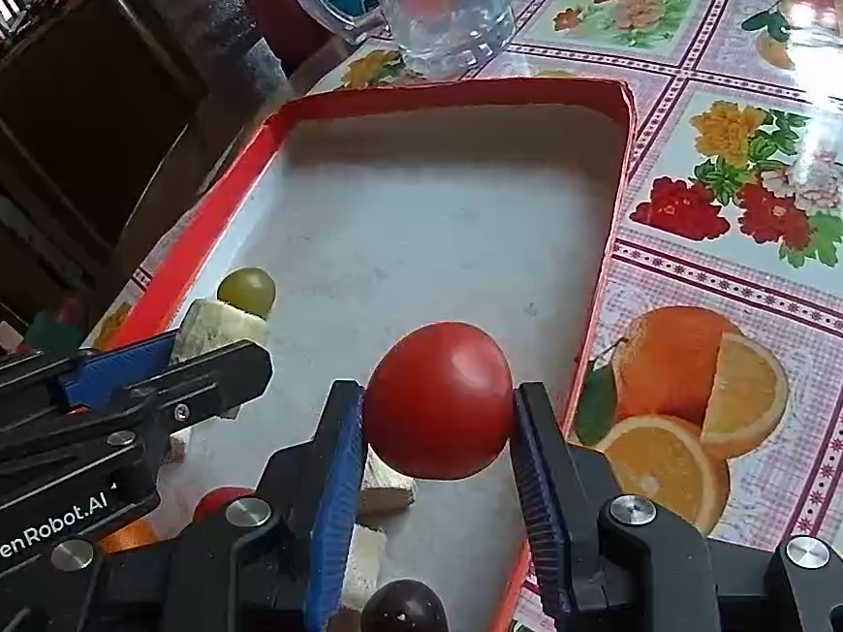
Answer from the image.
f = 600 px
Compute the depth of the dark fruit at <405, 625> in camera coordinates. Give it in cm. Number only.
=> 14.0
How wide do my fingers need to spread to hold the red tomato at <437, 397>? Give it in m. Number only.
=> 0.029
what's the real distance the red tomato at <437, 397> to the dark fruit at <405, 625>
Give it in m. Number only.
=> 0.082
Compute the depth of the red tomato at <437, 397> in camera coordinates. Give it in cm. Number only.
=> 11.0
